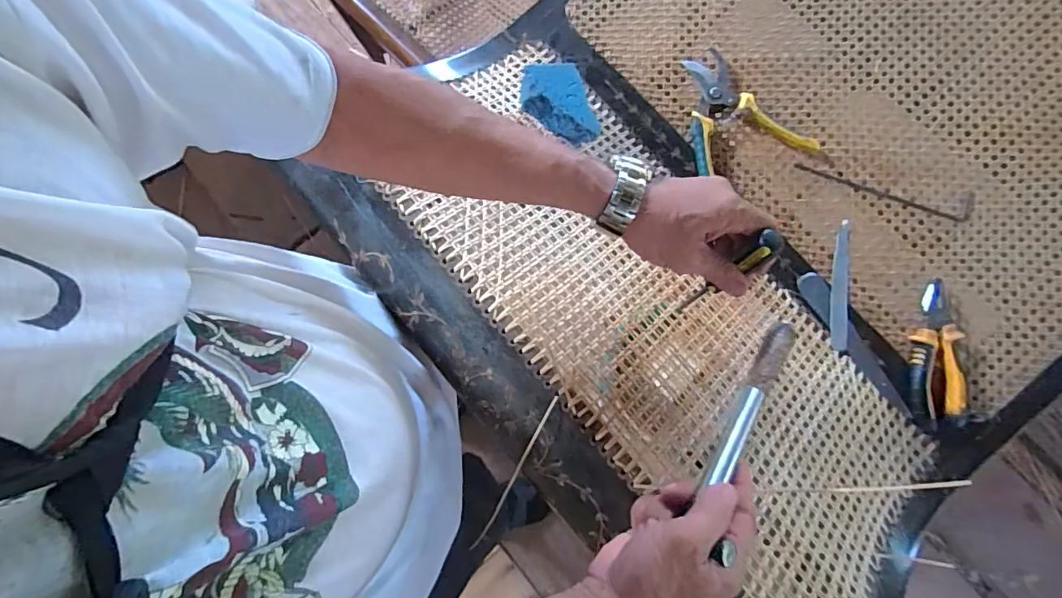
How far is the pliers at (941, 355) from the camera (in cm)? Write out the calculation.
Opposite edges: (935, 278), (947, 423)
True size parallel to the image plane ≈ 15.5 cm
Size in the image = √((947 - 935)² + (423 - 278)²) = 145 px
Focal length ≈ 480 px
Distance = focal length × true size / size in the image = 480 × 15.5 / 145 = 51.3 cm
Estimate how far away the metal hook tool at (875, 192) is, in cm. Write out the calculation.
Opposite edges: (794, 167), (975, 198)
True size parallel to the image plane ≈ 20.9 cm
Size in the image = √((975 - 794)² + (198 - 167)²) = 184 px
Distance = focal length × true size / size in the image = 480 × 20.9 / 184 = 54.5 cm
